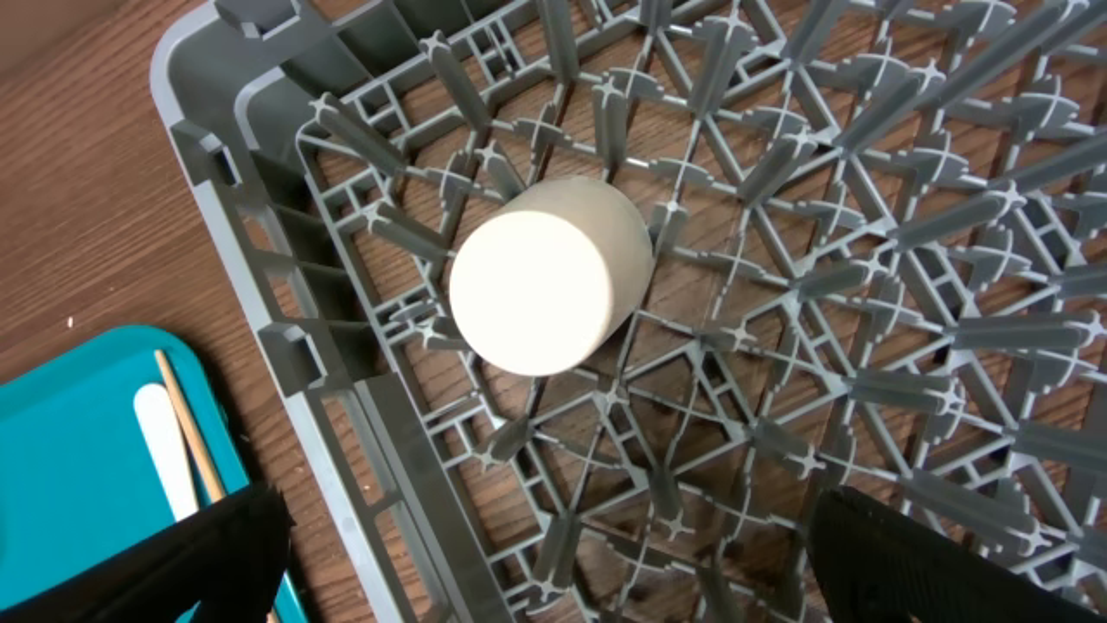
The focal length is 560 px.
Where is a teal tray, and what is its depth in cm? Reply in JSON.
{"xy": [82, 495], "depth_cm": 32.7}
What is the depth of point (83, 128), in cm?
34.8
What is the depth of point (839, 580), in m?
0.087
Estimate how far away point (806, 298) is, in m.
0.271
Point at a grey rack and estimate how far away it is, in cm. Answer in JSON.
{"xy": [947, 360], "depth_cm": 26.8}
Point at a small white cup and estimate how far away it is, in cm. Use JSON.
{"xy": [550, 274], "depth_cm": 18.5}
